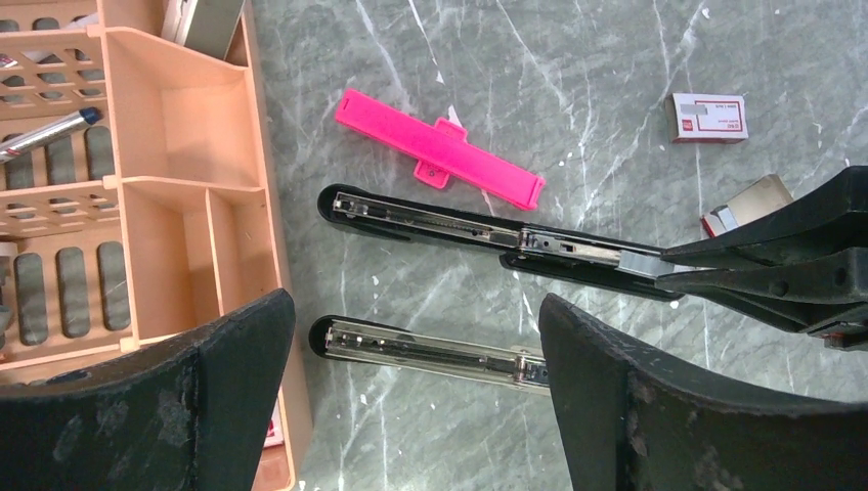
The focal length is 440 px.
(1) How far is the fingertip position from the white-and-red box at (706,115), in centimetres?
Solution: 34.7 centimetres.
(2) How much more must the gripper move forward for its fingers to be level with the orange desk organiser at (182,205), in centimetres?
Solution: 10.8 centimetres.
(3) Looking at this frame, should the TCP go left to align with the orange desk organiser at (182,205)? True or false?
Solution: True.
